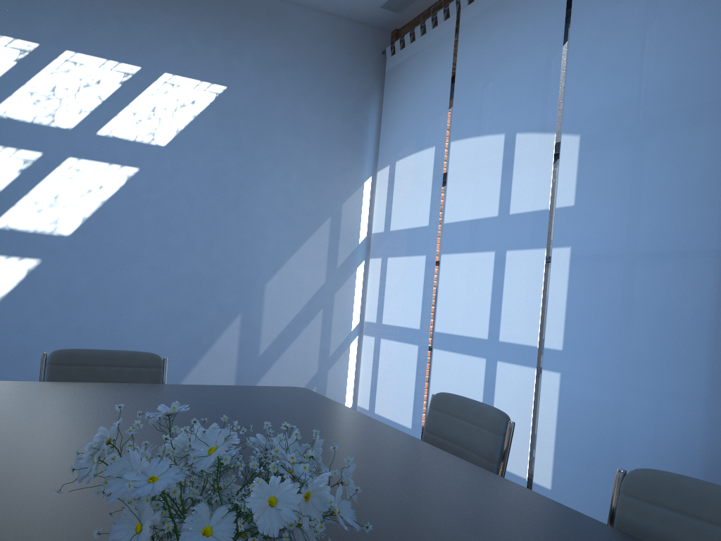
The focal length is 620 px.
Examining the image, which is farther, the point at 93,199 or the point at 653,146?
the point at 93,199

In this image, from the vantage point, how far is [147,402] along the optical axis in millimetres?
2330

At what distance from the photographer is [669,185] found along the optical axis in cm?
315

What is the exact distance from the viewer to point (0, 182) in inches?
192

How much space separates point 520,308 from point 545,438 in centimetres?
84

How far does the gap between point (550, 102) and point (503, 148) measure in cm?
49

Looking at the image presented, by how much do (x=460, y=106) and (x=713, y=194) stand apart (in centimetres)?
240

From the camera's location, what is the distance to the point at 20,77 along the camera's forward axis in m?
4.91

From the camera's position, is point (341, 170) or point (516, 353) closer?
point (516, 353)

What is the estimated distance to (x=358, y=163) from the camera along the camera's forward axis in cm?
620

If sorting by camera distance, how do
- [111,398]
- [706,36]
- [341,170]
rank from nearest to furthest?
[111,398] < [706,36] < [341,170]

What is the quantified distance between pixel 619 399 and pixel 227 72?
14.1ft

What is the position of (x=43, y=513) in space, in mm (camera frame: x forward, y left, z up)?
(1160, 590, -405)

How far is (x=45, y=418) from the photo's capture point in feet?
6.31

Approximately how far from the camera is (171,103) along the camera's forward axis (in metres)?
5.41

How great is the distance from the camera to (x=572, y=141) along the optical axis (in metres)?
3.79

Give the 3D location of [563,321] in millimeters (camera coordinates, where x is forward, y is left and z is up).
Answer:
(3734, -1216, -156)

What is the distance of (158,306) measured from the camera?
5.41 metres

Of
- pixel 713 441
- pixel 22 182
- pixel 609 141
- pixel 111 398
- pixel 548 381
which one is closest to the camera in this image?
pixel 111 398

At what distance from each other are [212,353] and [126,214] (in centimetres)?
141

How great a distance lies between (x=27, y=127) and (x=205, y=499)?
5.09 meters

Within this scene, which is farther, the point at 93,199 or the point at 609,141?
the point at 93,199

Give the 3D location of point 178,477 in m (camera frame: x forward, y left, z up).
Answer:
(0.61, 0.18, -0.18)
